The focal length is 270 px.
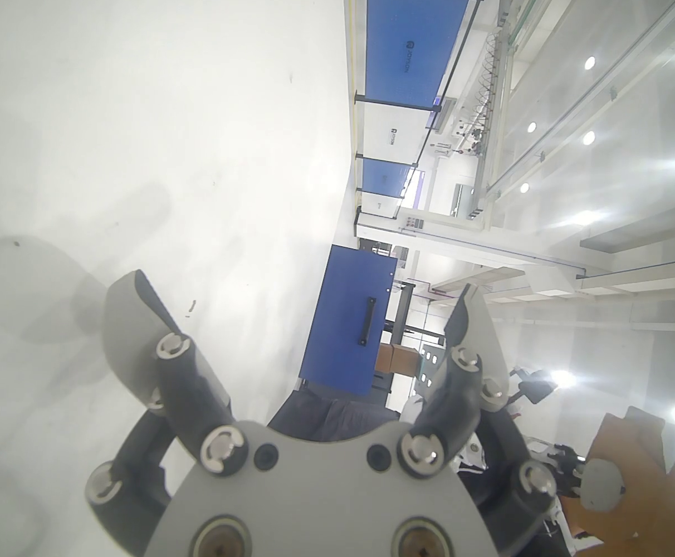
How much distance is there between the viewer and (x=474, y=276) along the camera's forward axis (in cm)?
718.0

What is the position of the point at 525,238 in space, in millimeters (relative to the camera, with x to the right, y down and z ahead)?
(3888, -832, 5527)

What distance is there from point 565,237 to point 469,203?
83.14 inches

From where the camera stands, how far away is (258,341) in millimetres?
311

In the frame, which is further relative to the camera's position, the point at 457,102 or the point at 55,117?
the point at 457,102

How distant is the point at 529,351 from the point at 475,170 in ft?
14.377

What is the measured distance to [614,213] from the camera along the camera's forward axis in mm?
4261

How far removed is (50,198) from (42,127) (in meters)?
0.021

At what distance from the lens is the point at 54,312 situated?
0.084 meters

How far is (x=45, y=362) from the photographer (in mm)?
84

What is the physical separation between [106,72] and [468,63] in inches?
271.67

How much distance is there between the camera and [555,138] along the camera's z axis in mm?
4760

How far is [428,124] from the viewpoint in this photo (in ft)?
13.535

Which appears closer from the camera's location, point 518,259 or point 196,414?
point 196,414

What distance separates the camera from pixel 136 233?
0.366 feet

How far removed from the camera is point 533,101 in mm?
5109

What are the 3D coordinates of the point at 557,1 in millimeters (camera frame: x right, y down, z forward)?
(3749, -4671, 3927)

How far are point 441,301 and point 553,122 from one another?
15.604ft

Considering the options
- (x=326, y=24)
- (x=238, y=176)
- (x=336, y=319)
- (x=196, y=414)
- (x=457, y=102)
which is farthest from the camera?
(x=457, y=102)

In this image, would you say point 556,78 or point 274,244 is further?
point 556,78

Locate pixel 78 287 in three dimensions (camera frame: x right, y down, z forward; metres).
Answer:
(-0.097, 0.003, 0.092)

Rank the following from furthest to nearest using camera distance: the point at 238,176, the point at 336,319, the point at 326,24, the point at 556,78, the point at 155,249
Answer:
the point at 556,78, the point at 336,319, the point at 326,24, the point at 238,176, the point at 155,249

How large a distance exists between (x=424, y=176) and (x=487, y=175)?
1.402 m
